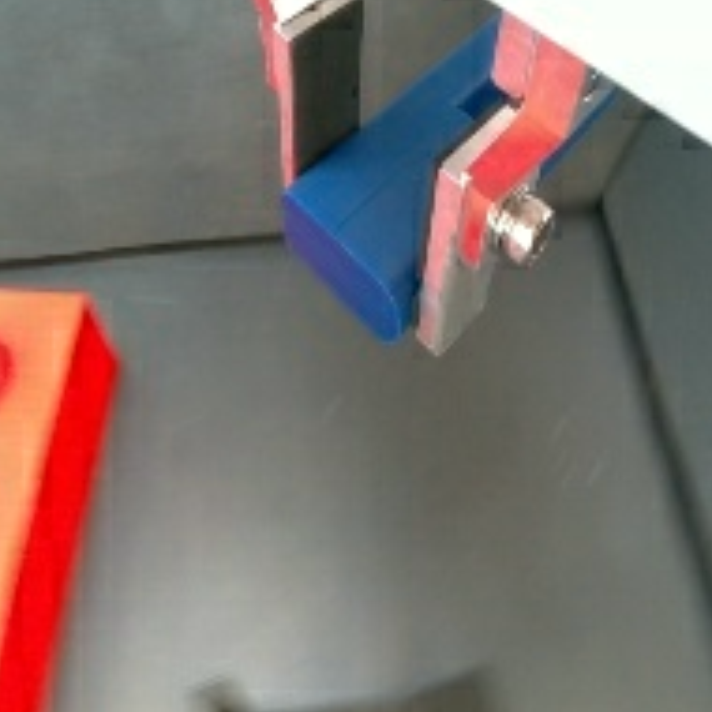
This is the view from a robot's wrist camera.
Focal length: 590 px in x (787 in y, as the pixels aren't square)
**Which is nearer in depth, the surface at (496, 552) or the surface at (537, 241)?**
surface at (537, 241)

**Find the depth of the surface at (608, 586). In centimeters, please.**
28.3

**Compute the depth of the surface at (462, 54) in camera coordinates. In centimeters, please.**
17.8

**The surface at (474, 174) from the surface at (691, 537), distance (centimeters)?**
25.1

**Say the depth of the surface at (125, 402). In centimeters, please.**
32.6

**What depth would a depth sensor at the camera report for the surface at (474, 174) (centimeters)?**
11.0

**Tell me the distance from the camera to the surface at (691, 537). In centimeters, please.**
29.2

**Let me check the distance from the surface at (537, 241) to the surface at (608, 586). In centimeters, please.**
21.8

